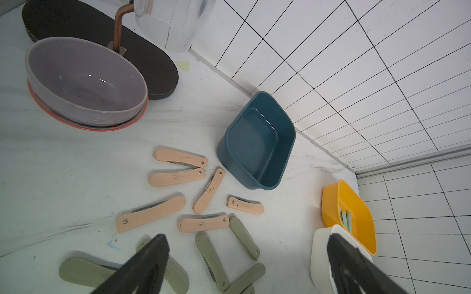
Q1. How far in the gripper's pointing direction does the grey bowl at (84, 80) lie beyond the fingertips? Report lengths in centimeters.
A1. 18.8 cm

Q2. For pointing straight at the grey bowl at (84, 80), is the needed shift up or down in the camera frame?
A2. up

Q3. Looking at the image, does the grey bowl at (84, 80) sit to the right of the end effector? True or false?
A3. false

